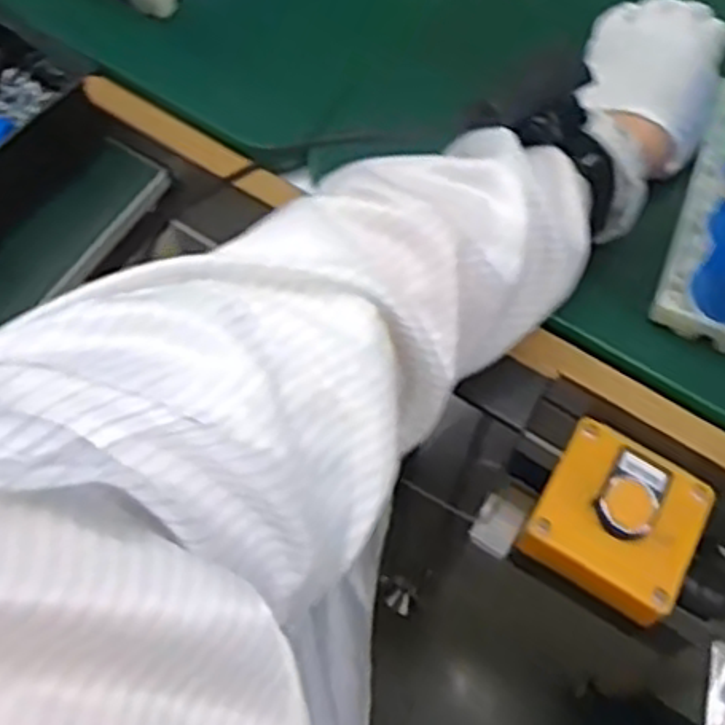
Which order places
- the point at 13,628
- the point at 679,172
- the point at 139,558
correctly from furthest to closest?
the point at 679,172 > the point at 139,558 > the point at 13,628

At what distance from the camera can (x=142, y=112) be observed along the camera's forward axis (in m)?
0.555

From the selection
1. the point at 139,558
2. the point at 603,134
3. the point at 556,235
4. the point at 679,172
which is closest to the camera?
the point at 139,558

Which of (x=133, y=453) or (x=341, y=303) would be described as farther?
(x=341, y=303)

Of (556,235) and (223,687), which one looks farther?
(556,235)

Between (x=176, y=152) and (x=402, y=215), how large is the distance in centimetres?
28.4

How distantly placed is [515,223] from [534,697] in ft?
3.065

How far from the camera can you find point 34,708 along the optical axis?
0.207 meters

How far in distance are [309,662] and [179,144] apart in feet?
1.038

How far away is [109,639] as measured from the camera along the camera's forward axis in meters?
0.214

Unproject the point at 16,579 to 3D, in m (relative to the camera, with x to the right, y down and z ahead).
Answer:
(-0.065, 0.039, 0.194)

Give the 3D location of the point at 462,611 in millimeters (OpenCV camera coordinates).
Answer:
(134, 301, 1225)

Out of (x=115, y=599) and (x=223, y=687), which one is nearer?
(x=115, y=599)

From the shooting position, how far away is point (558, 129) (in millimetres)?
447

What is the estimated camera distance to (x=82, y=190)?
584 millimetres

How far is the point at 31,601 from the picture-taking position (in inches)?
7.64

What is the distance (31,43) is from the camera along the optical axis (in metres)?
0.560

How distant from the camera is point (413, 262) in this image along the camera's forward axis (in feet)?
1.150

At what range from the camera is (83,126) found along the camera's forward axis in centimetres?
55.1

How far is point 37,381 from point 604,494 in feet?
1.041

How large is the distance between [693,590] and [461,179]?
0.876 ft

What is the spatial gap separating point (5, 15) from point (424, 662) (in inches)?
36.81

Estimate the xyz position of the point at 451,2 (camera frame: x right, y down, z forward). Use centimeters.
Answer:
(6.2, -25.2, 59.5)
